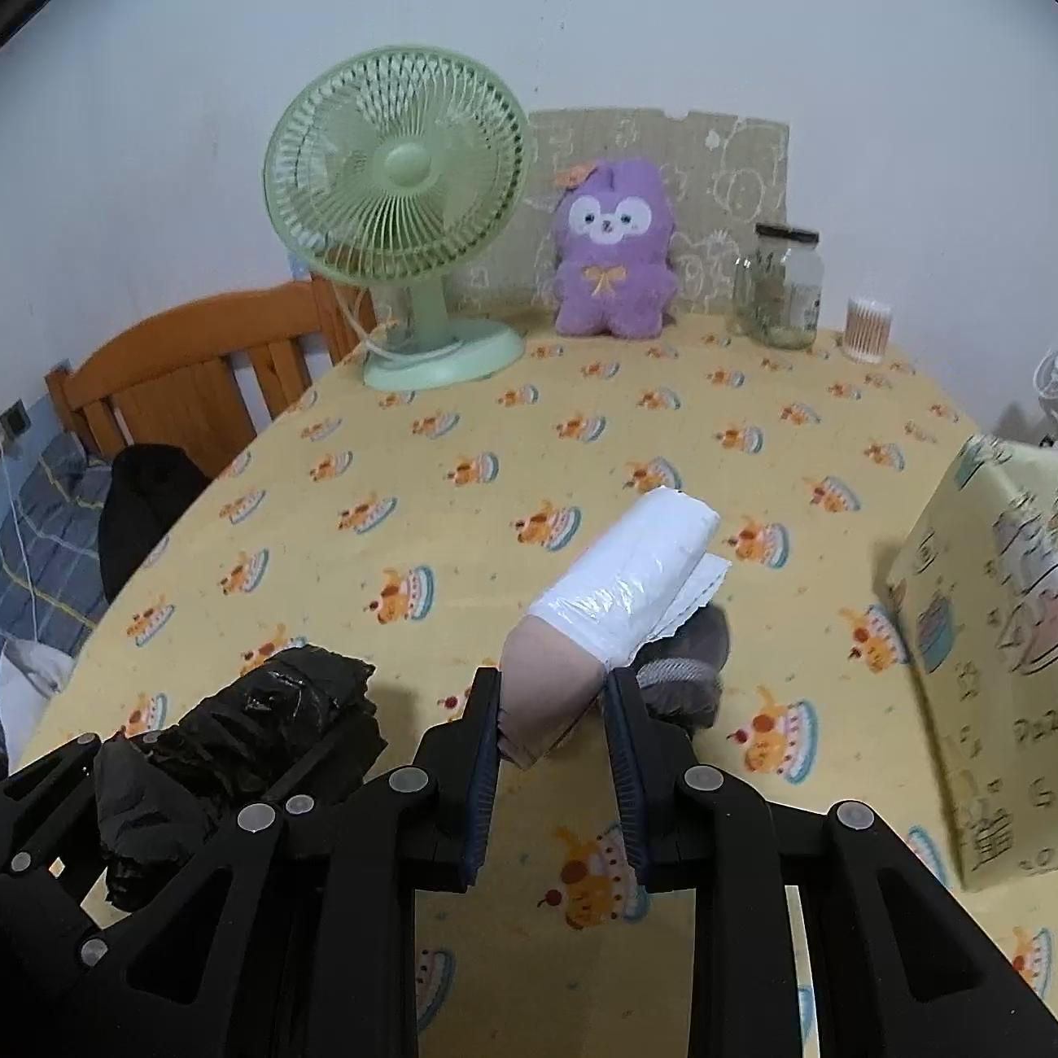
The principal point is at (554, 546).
1. What is the camera-relative position of the green fan, in inches, with the axes x right, y down, z forward?
(-4.5, -11.3, 10.5)
2. Using the camera axes x right, y down, z forward, what are the x, y, z coordinates of the white roll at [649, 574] in inches?
(1.0, 0.2, 5.2)
3. What are the camera-frame x, y, z coordinates of the purple plush, in inches? The axes are x right, y down, z forward.
(2.5, -13.9, 17.7)
4. In inches, what is the displacement from the camera's optical center to the jar? Use the axes x right, y down, z forward.
(9.6, -11.6, 17.2)
